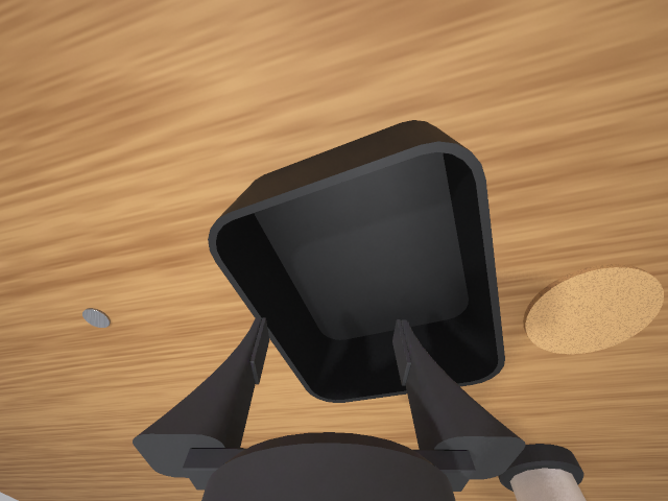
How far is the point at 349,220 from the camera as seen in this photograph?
7.47 inches

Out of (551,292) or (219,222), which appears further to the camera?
(551,292)

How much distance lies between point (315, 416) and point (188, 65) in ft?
1.15

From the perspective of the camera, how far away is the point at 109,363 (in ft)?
1.00

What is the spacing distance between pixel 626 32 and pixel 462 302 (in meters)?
0.17

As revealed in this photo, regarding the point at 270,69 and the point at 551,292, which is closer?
the point at 270,69

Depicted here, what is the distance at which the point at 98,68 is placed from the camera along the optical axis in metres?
0.15

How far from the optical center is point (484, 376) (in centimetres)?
18.1

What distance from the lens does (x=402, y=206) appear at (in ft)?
0.59

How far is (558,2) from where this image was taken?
12.7 centimetres

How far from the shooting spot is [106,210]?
0.666 feet

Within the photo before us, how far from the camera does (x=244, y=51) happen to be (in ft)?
0.48

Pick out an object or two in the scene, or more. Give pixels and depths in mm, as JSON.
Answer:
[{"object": "coin", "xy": [96, 317], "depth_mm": 264}, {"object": "coaster", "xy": [593, 309], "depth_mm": 213}, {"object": "bin", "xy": [370, 261], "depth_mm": 206}]

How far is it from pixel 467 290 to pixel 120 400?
41.5cm

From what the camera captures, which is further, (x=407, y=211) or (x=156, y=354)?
(x=156, y=354)

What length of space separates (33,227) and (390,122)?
10.75 inches

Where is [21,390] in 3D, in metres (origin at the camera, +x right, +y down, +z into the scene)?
(-0.390, 0.175, 0.352)

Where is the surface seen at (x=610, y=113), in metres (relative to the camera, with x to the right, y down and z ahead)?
(0.145, -0.072, 0.148)
